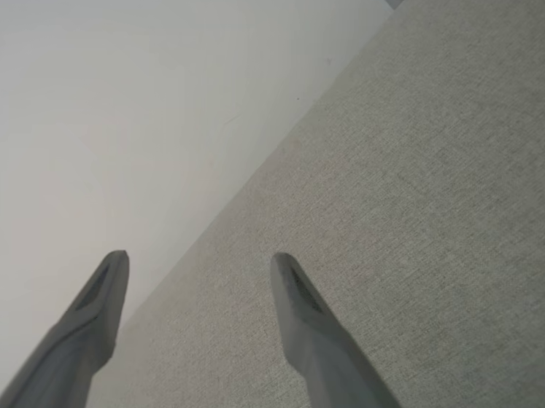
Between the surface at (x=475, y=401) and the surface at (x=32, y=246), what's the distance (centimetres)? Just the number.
62.7
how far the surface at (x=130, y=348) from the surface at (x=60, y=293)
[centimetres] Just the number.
24.9
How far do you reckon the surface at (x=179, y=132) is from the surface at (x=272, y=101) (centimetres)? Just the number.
14.4
